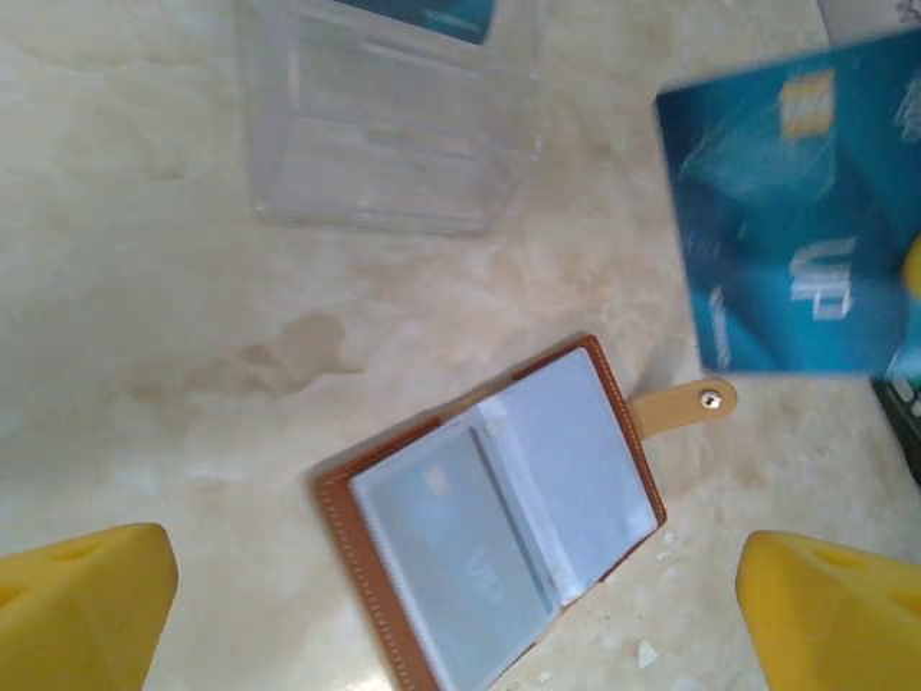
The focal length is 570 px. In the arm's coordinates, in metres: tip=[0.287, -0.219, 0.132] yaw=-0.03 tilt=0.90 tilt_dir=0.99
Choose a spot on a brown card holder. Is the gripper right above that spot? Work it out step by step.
Brown card holder: at (708, 399)
Spot straight below the gripper: (259, 529)
Error right in the picture ≈ 0.203 m
Error up in the picture ≈ 0.061 m
Picture right, in the arm's axes = (cos(yaw), sin(yaw)) = (cos(-0.03), sin(-0.03)) = (1.000, -0.030)
Picture up, in the arm's axes = (-sin(yaw), cos(yaw)) = (0.030, 1.000)
Move = error right * picture right + error up * picture up = 0.203 * (1.000, -0.030) + 0.061 * (0.030, 1.000) = (0.205, 0.055) m
New position = tip + move = (0.287, -0.219) + (0.205, 0.055) = (0.492, -0.164) m
Distance to move = sqrt(0.205^2 + 0.055^2) = 0.212 m
Lined up (within 0.02 m)? 0.212 >= 0.02, so no
